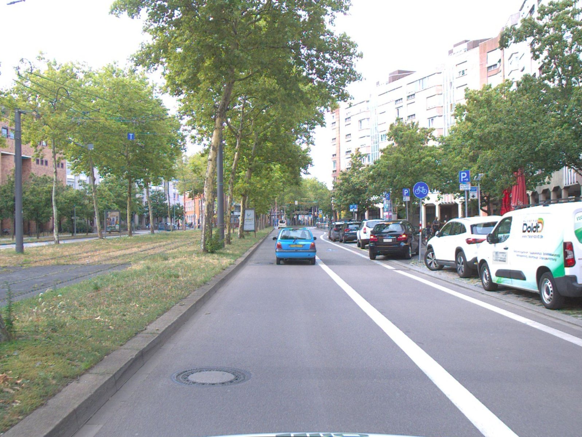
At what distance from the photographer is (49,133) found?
42388mm

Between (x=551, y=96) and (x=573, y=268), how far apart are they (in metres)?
15.5

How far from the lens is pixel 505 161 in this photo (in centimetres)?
2162

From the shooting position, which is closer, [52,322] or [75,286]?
[52,322]

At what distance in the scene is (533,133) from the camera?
792 inches

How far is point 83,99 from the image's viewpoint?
145ft

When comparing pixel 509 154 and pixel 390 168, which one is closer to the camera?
pixel 509 154

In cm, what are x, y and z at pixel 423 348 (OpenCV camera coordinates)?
(161, 150, 710)

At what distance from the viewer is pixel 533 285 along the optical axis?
11346 mm

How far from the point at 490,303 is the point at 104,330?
733 centimetres

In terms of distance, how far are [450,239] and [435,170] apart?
25.0 metres

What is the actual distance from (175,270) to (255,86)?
60.5 feet

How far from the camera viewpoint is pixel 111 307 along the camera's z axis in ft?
30.7

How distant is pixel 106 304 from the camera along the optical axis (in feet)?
31.1

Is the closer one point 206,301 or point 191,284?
point 206,301

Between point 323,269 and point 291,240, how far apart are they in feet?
7.67

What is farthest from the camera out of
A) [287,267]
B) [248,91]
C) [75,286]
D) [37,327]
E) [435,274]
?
[248,91]

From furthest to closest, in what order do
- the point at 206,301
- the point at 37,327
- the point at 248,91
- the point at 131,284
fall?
1. the point at 248,91
2. the point at 131,284
3. the point at 206,301
4. the point at 37,327

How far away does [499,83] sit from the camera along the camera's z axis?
134 ft

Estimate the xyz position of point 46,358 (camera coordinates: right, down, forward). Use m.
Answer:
(-2.31, 1.25, 5.55)

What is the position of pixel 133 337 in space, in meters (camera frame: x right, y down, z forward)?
(-1.85, 1.33, 6.91)

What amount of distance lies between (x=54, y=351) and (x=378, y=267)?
1602cm

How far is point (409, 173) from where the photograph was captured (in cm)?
3684
